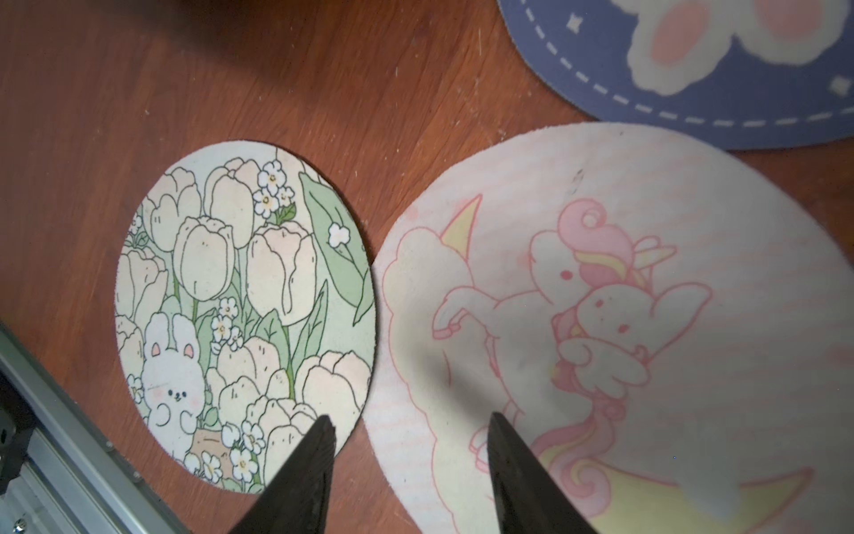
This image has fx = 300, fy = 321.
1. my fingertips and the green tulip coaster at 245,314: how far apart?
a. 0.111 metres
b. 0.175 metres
a. 0.111 metres
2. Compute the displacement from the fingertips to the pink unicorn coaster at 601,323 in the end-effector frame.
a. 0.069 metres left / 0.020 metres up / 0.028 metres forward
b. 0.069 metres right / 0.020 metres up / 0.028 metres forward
b. 0.069 metres right / 0.020 metres up / 0.028 metres forward
